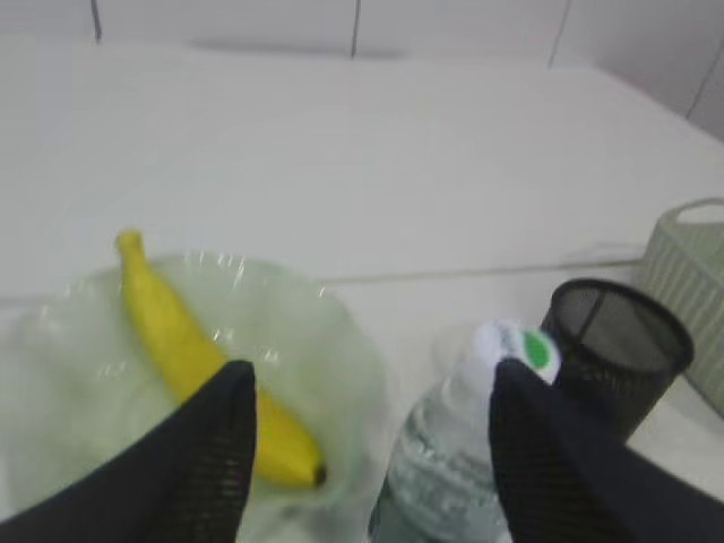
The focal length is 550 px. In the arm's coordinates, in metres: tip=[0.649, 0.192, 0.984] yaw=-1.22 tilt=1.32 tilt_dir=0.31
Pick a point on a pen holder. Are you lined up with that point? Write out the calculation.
Pen holder: at (617, 341)
Where the gripper would land if lowered vertically: below the image
Error right in the image ≈ 0.190 m
Error up in the image ≈ 0.190 m
Image right, in the arm's axes = (cos(yaw), sin(yaw)) = (cos(-1.22), sin(-1.22)) = (0.344, -0.939)
Image up, in the arm's axes = (-sin(yaw), cos(yaw)) = (0.939, 0.344)
Move = error right × image right + error up × image up = 0.190 × (0.344, -0.939) + 0.190 × (0.939, 0.344) = (0.244, -0.113) m
Target = tip + move = (0.649, 0.192) + (0.244, -0.113) = (0.893, 0.079) m
Distance to move = √(0.244² + (-0.113)²) = 0.269 m
Lined up (within 0.02 m)? 0.269 ≥ 0.02, so no
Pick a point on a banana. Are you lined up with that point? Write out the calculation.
Banana: at (187, 345)
Where the gripper would land if lowered vertically: below the image
Error right in the image ≈ -0.089 m
Error up in the image ≈ 0.178 m
Image right, in the arm's axes = (cos(yaw), sin(yaw)) = (cos(-1.22), sin(-1.22)) = (0.344, -0.939)
Image up, in the arm's axes = (-sin(yaw), cos(yaw)) = (0.939, 0.344)
Move = error right × image right + error up × image up = -0.089 × (0.344, -0.939) + 0.178 × (0.939, 0.344) = (0.137, 0.145) m
Target = tip + move = (0.649, 0.192) + (0.137, 0.145) = (0.786, 0.337) m
Distance to move = √(0.137² + 0.145²) = 0.199 m
Lined up (within 0.02 m)? 0.199 ≥ 0.02, so no
